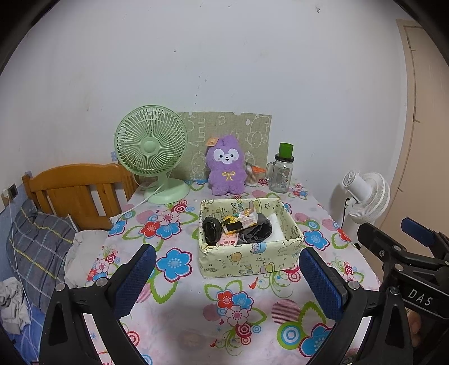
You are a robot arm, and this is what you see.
Q1. If the green fan and the purple plush toy swapped places, which one would move rightward in the picture, the purple plush toy or the green fan?
A1. The green fan

Q2. A list of the two items meant to run from right to left was accidentally written left to right. Which item heads that mistaken list, the green fan or the purple plush toy?
A2. The green fan

